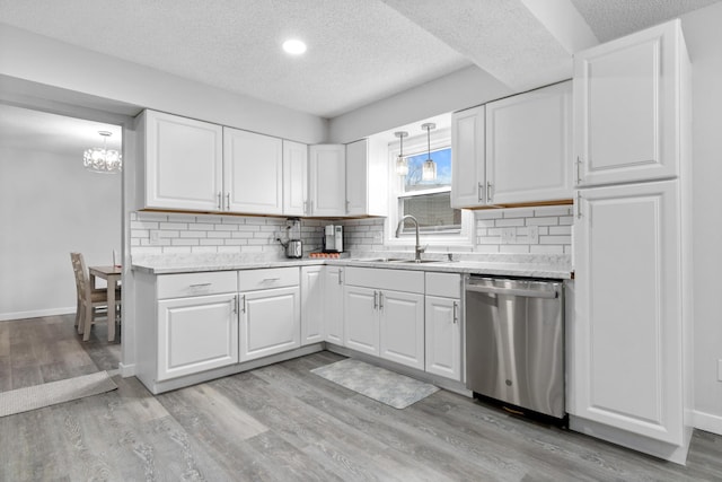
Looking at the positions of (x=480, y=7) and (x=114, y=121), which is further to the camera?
(x=114, y=121)

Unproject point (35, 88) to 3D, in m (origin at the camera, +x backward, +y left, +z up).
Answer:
(-2.62, 2.21, 1.04)

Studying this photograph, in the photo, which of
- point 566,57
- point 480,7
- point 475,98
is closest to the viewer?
point 480,7

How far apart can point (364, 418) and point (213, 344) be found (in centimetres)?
134

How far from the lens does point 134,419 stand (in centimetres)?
237

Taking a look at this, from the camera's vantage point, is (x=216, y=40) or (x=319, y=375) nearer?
(x=216, y=40)

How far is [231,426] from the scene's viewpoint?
7.45 ft

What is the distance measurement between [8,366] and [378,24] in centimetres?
423

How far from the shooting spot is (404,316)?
301cm

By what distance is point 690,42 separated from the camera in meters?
2.29

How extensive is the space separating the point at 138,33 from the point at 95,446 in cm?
251

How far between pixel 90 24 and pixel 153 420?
2506mm

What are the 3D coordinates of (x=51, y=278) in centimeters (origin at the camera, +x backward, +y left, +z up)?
(-584, 470, -56)

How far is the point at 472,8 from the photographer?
1799mm

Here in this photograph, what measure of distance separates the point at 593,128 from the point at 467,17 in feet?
2.99

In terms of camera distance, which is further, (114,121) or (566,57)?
(114,121)

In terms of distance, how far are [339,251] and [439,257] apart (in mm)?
1285

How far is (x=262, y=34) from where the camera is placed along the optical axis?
2.56 metres

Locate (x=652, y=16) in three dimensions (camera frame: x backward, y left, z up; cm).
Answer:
(-234, -178, 137)

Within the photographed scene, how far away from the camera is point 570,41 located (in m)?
2.22

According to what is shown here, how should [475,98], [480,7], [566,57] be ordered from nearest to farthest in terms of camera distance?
[480,7], [566,57], [475,98]

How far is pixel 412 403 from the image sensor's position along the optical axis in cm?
256

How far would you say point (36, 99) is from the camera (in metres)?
2.78
